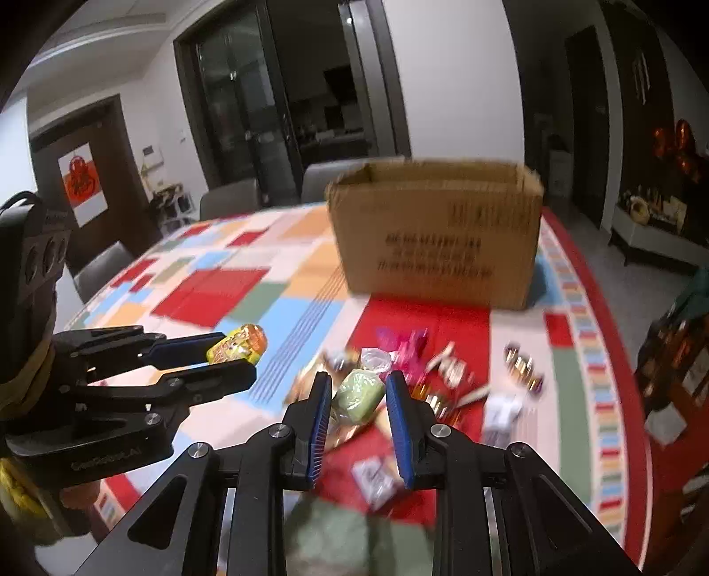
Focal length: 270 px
Judged by actual dimensions rather than image size, the smaller of the brown cardboard box at pixel (x=442, y=231) and the pale green snack is the pale green snack.
Against the brown cardboard box at pixel (x=442, y=231), in depth from the camera, the pale green snack is closer.
In image terms, the vertical direction the pale green snack must move to reach the brown cardboard box at pixel (x=442, y=231) is up.
